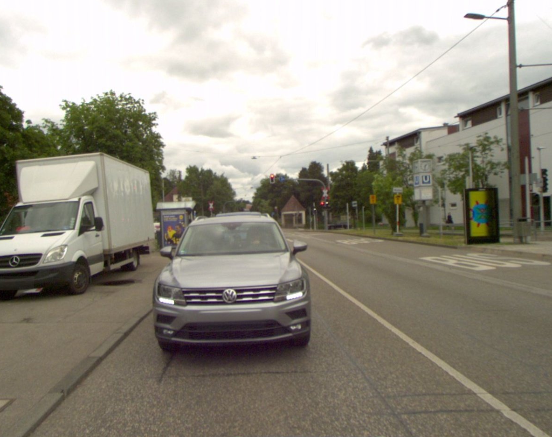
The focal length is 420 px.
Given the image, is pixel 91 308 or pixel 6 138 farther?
pixel 6 138

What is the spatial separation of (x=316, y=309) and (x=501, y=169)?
36081mm

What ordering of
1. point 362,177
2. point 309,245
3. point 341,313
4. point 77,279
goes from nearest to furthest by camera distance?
point 341,313 < point 77,279 < point 309,245 < point 362,177

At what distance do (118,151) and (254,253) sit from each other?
4334cm

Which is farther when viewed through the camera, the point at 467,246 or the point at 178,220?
the point at 178,220

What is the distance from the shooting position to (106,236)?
10.5 metres

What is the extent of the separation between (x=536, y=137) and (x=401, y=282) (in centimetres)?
3018

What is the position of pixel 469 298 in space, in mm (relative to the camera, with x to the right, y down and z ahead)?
(3762, 1586, 8779)

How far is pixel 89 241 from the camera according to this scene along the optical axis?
9673mm

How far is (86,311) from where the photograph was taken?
25.4 feet

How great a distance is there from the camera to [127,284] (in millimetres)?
11568

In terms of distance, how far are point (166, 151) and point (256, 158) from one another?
14.2 metres

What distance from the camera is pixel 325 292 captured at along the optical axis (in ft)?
31.1

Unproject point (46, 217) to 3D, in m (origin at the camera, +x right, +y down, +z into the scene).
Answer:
(-5.92, -0.02, 10.35)

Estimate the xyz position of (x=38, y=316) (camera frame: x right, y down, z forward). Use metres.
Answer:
(-4.46, 1.82, 7.48)

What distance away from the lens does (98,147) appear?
45.3 metres

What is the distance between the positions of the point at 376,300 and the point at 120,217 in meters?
7.26

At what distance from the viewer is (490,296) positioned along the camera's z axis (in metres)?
8.94

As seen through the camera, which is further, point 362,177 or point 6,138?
point 362,177

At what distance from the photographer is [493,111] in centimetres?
3883

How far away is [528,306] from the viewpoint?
7956 millimetres

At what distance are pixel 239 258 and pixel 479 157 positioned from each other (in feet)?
130

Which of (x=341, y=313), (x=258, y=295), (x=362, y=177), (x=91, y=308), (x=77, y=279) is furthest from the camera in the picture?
(x=362, y=177)
